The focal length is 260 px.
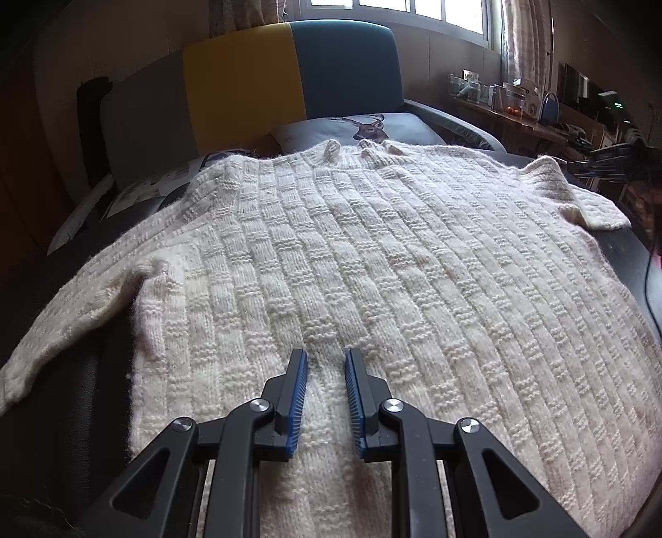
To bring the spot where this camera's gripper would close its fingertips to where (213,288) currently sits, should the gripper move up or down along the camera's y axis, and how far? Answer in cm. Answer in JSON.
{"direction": "up", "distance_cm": 3.4}

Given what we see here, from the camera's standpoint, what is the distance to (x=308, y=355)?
0.123 m

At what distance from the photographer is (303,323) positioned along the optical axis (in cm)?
13.4

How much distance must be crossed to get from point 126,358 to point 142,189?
0.635 m

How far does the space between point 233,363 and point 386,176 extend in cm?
22.5

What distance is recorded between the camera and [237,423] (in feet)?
0.216

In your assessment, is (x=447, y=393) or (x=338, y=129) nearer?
(x=447, y=393)

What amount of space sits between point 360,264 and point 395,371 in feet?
0.233

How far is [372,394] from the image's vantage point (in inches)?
3.38

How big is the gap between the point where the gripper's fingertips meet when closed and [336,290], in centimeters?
3.7

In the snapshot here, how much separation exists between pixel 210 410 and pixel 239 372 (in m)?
0.024

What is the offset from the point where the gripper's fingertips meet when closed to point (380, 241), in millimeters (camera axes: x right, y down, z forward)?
(39, -66, 42)

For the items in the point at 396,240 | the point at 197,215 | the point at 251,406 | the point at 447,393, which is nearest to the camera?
the point at 251,406

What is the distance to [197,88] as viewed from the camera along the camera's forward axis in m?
0.551

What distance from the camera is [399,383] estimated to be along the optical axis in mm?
110

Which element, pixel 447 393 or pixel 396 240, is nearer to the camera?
pixel 447 393

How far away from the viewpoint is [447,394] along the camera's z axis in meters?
0.104

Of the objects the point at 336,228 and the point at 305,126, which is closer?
the point at 336,228

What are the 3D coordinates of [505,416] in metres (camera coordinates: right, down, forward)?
(0.089, 0.064, 0.090)

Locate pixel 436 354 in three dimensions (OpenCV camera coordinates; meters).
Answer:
(0.056, 0.034, 0.116)

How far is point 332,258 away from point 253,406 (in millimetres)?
110

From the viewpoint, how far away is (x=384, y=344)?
0.405ft

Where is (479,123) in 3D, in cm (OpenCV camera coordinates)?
(78.0, -82.5, 91.5)

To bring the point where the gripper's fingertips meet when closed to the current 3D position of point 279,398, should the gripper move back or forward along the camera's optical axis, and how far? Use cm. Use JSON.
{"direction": "back", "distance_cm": 4.7}

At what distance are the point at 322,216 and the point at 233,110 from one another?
0.730m

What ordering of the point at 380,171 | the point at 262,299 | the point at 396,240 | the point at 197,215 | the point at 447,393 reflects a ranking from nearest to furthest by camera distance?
1. the point at 447,393
2. the point at 262,299
3. the point at 396,240
4. the point at 197,215
5. the point at 380,171

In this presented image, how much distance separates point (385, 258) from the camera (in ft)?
0.531
